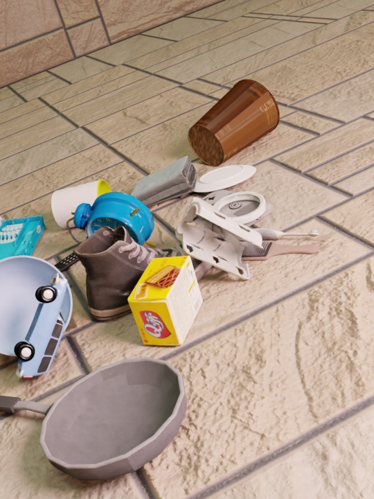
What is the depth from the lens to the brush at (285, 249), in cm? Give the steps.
Edge pixels: (243, 251), (318, 248)
Real size parallel to the image plane ≈ 11.7 cm
Apparent size = √((318 − 243)² + (251 − 248)²) = 75 px
Focal length ≈ 640 px
Distance = focal length × real size ÷ apparent size = 640 × 11.7 ÷ 75 = 99.8 cm
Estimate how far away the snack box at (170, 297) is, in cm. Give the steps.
Edge pixels: (166, 256), (166, 346)
Real size parallel to the image plane ≈ 12.6 cm
Apparent size = 346 − 256 = 90 px
Distance = focal length × real size ÷ apparent size = 640 × 12.6 ÷ 90 = 89.6 cm
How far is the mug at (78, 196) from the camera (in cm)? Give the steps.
Edge pixels: (56, 223), (105, 180)
Real size parallel to the image plane ≈ 13.2 cm
Apparent size = √((105 − 56)² + (223 − 180)²) = 65 px
Distance = focal length × real size ÷ apparent size = 640 × 13.2 ÷ 65 = 130.0 cm
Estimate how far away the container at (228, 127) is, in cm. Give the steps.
Edge pixels: (198, 158), (268, 89)
Real size parallel to the image plane ≈ 21.1 cm
Apparent size = √((268 − 198)² + (158 − 89)²) = 98 px
Distance = focal length × real size ÷ apparent size = 640 × 21.1 ÷ 98 = 137.8 cm
